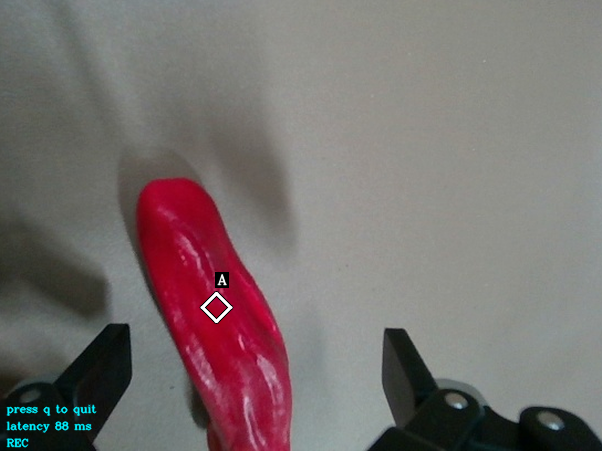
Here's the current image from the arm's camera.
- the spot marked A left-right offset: left: 1.2 centimeters
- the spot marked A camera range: 14.1 centimeters
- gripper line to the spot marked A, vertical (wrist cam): up: 2.5 centimeters
